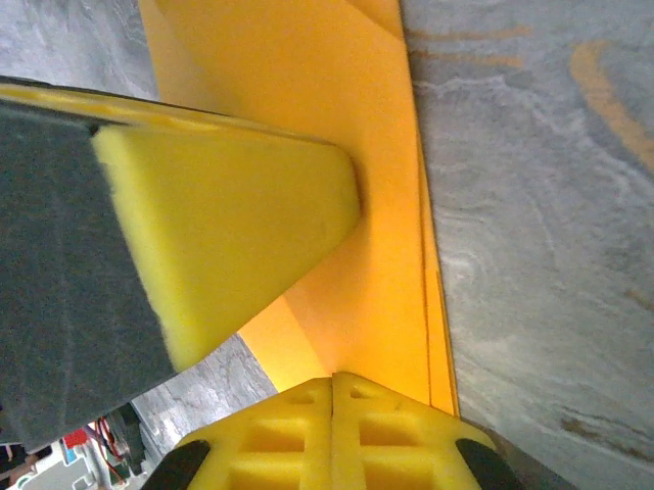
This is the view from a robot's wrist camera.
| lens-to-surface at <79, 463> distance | 65.4 cm |
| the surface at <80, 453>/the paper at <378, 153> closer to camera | the paper at <378, 153> |
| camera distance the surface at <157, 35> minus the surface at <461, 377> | 5.0 cm |
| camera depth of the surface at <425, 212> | 6.6 cm |
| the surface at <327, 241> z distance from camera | 6.8 cm |
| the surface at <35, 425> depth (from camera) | 6.3 cm |
